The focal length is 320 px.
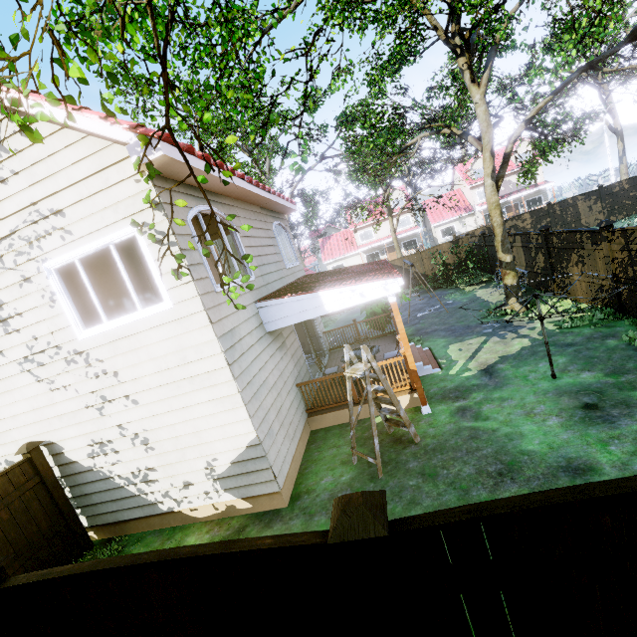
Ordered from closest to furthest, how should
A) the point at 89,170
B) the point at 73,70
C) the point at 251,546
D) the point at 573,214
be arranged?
the point at 251,546 → the point at 73,70 → the point at 89,170 → the point at 573,214

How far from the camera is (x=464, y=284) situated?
17.5m

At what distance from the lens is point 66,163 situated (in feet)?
16.1

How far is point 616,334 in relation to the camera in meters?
7.67

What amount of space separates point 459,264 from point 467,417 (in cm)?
1587

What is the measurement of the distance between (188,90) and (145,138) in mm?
2195

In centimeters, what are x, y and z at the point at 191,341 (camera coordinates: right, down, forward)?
(-212, 39, 532)

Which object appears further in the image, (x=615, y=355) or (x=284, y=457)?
(x=615, y=355)

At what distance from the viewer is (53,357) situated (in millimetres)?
5832

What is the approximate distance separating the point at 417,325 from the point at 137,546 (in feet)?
37.6

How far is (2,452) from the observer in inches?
260

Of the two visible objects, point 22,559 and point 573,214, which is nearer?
point 22,559

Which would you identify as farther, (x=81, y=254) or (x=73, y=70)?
(x=81, y=254)

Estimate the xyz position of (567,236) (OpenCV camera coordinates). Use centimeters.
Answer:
(769, -253, 982)

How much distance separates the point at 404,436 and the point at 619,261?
714cm

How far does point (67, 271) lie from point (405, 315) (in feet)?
43.9

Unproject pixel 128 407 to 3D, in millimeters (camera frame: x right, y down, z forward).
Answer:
(-3472, 1631, 5832)

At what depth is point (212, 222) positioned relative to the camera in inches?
348

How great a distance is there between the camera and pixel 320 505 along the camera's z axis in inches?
221

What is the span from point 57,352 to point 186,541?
4188mm

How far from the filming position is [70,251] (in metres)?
5.27

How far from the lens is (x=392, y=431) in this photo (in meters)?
6.91

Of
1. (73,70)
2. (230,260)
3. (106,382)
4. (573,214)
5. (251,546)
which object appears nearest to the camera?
(251,546)
